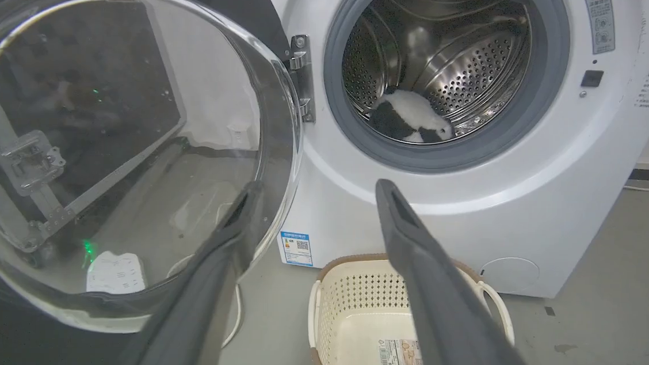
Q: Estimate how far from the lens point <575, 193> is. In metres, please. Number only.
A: 0.438
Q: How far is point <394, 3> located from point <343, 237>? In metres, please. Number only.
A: 0.571
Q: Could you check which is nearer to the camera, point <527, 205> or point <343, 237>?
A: point <527, 205>
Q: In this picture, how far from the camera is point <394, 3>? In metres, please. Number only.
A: 0.656
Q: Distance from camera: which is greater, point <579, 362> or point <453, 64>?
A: point <453, 64>
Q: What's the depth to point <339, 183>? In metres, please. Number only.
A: 0.537
